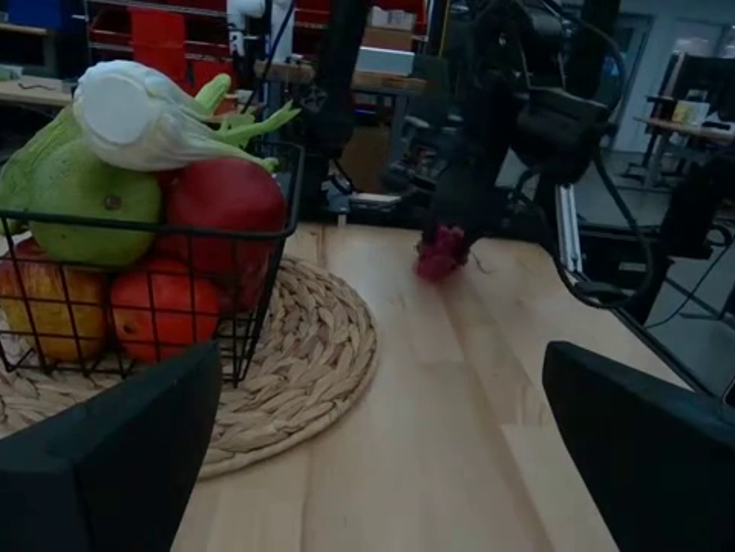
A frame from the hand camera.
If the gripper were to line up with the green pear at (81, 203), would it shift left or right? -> Left.
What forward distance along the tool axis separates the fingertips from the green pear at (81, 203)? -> 7.0 in.
